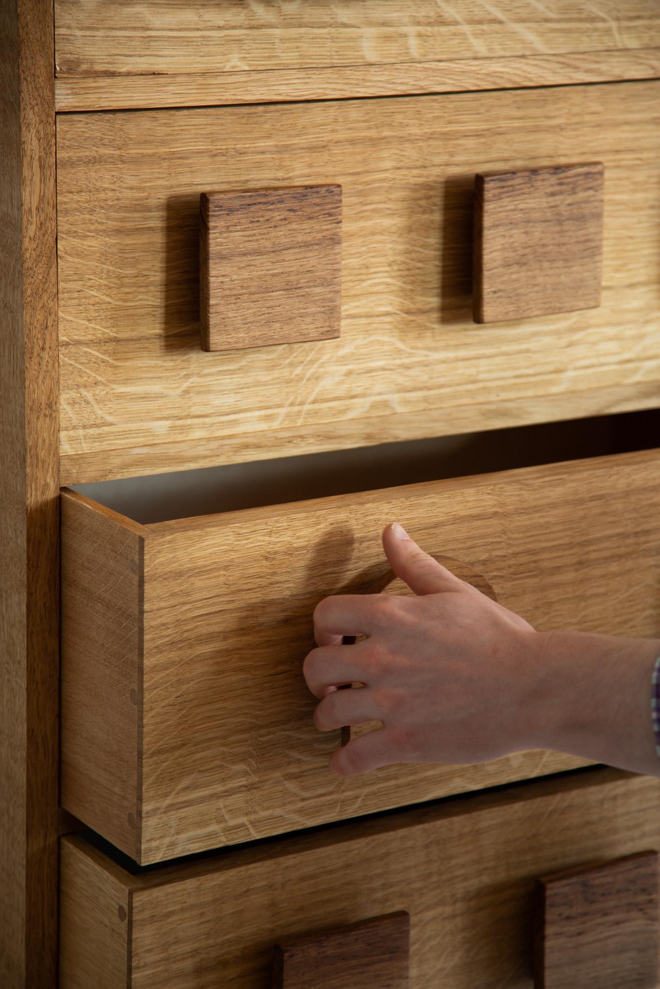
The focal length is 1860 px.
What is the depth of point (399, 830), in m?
1.125
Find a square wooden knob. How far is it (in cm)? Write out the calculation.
Position in the image: (269, 266)
Opposite edges: (237, 349), (299, 187)
Size in pixels = √((299 − 237)² + (349 − 187)²) = 173 px
Real size ≈ 9.8 cm
Depth = focal length × real size / size in pixels = 1860 × 9.8 / 173 = 105.4 cm
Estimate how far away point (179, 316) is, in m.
1.063
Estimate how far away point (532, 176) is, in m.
1.128
